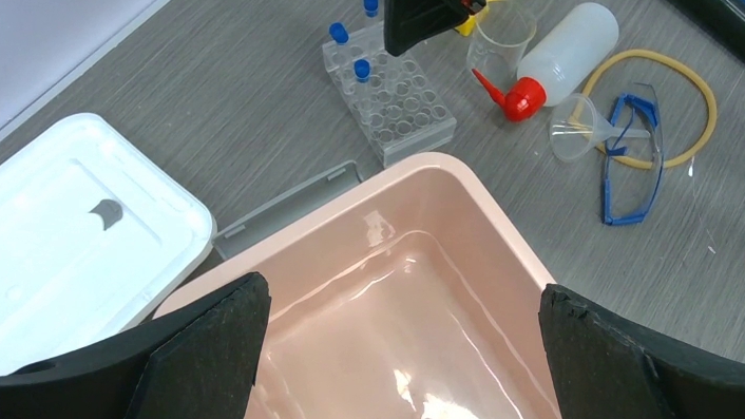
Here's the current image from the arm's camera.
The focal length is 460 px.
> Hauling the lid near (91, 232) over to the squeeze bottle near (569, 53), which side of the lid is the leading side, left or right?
right
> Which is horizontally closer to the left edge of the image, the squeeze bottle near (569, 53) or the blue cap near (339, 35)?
the blue cap
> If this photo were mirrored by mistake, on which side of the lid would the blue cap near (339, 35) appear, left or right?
left
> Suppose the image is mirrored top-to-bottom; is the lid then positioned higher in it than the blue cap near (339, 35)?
yes
